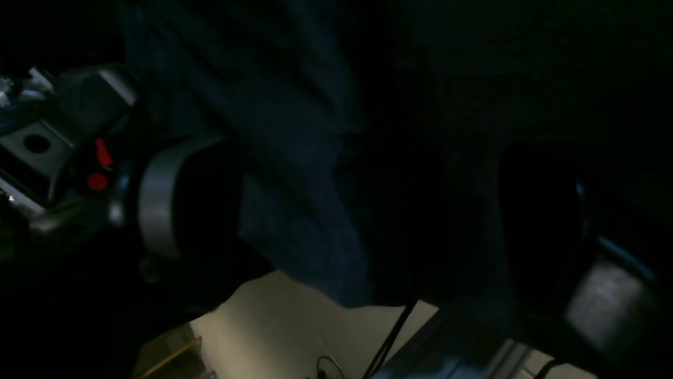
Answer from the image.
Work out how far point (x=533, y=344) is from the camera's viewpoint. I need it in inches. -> 6.8 inches.
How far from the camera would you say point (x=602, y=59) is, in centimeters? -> 11.5 centimeters.
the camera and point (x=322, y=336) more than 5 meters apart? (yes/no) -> No.
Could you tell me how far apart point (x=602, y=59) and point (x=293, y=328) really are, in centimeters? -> 215.4 centimeters.
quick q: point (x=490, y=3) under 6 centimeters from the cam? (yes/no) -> No.
